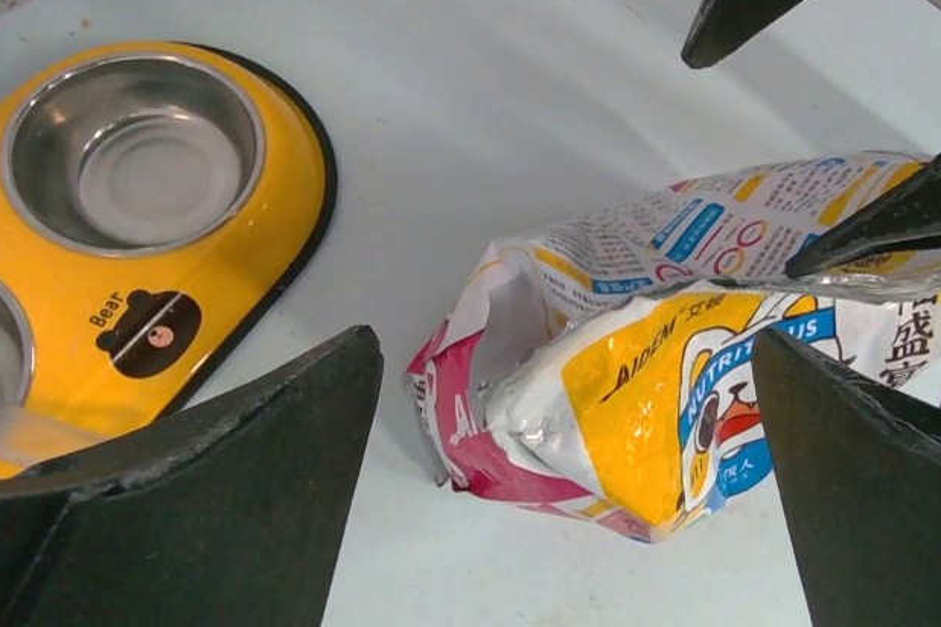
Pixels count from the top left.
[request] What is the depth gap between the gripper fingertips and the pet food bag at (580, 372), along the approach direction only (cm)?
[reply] 2.0 cm
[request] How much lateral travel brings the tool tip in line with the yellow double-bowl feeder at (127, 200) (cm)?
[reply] Left: 27.9 cm
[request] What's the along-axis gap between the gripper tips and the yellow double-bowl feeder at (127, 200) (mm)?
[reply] 214 mm
